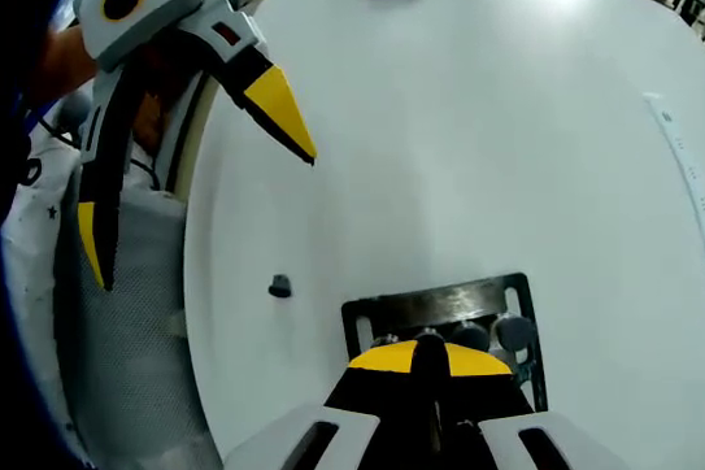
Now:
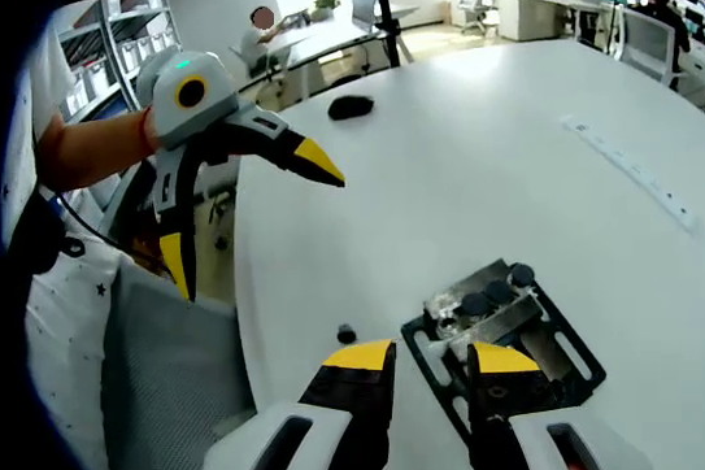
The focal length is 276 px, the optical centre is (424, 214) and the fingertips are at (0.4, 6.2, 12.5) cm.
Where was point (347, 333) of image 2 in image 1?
[283, 290]
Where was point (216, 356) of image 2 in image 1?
[160, 254]
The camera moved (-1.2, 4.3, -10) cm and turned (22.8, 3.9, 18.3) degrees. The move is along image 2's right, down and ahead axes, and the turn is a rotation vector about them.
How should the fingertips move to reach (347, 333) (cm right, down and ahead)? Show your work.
Match in image 1: (283, 290)
Lens distortion: large, but it mostly cancels out here
Without the rotation = (283, 290) rotated by (-22.8, -3.9, -18.3) degrees = (278, 500)
Disparity in y = 500 − 333 = 167 px
Pixels from centre = 500 − 214 = 286 px
Depth = (focal length × move down − pixels from centre × move ahead) / disparity = (276 × 4.3 − 286 × (-10)) / 167 = (1186.8 − (-2860)) / 167 = 4046.8 / 167 = 24.2 cm
Right of the camera ≈ -7.5 cm
Down from the camera ≈ 11.5 cm
Offset = (right, down, depth) − fingertips = (-7.5, 11.5, 24.2) − (0.4, 6.2, 12.5) = (-7.9, 5.3, 11.7) cm
Is that point where the fingertips would close? no
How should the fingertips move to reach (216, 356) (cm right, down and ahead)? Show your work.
Match in image 1: (160, 254)
Lens distortion: too large to triangulate
Depth by eye ≈ 21.1 cm
Right of the camera ≈ -23.2 cm
Down from the camera ≈ 15.7 cm
Offset = (right, down, depth) − fingertips = (-23.2, 15.7, 21.1) − (0.4, 6.2, 12.5) = (-23.6, 9.5, 8.6) cm
Is that point where the fingertips would close? no
